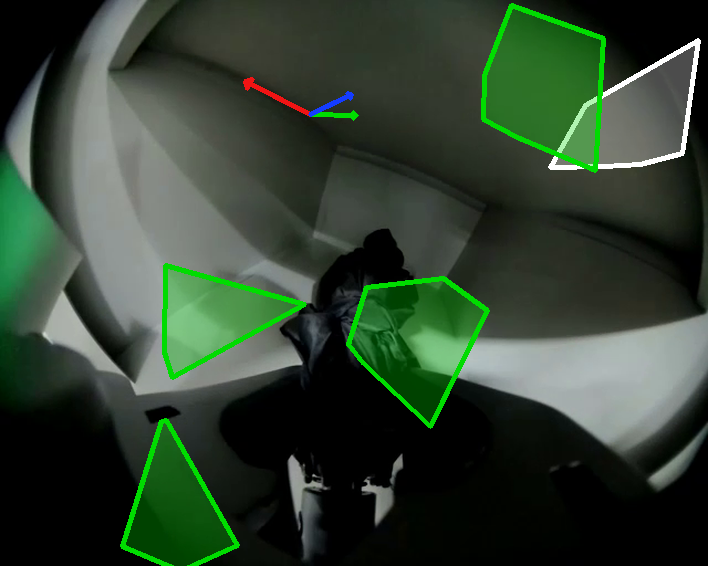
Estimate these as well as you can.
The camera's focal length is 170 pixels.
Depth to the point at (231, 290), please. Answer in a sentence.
The point at (231, 290) lies at roughly 16.7 cm from the camera.
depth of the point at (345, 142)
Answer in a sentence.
From where the picture was taken, the point at (345, 142) is about 23.4 cm away.
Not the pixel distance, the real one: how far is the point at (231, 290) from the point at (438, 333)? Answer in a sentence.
The real-world distance between the point at (231, 290) and the point at (438, 333) is approximately 28.9 cm.
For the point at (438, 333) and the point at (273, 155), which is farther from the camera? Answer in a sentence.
In this photo, of the point at (438, 333) and the point at (273, 155), the more distant one is the point at (438, 333).
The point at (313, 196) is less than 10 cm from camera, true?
no
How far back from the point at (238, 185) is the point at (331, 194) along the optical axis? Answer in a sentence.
The point at (331, 194) is farther from the camera than the point at (238, 185) by 17.8 cm.
